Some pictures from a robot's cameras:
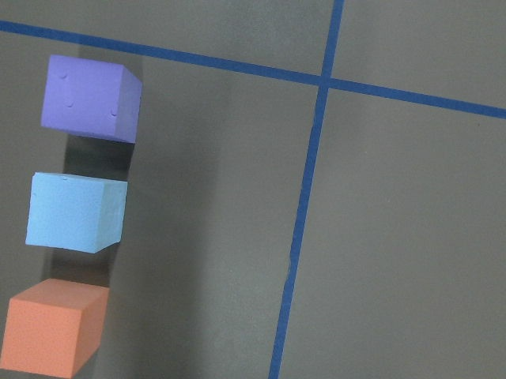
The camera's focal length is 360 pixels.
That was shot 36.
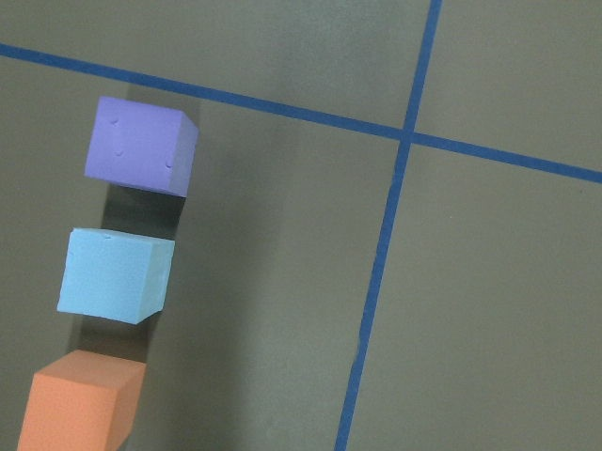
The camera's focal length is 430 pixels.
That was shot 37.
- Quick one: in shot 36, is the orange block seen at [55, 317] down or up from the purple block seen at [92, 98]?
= down
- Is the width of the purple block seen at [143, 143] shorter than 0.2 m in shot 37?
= Yes.
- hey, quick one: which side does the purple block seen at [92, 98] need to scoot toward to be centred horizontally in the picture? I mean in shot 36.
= right
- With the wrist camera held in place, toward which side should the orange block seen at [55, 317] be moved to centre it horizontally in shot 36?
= right
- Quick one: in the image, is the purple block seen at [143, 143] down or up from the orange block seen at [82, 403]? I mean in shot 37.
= up
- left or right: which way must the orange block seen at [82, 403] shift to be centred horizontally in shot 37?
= right
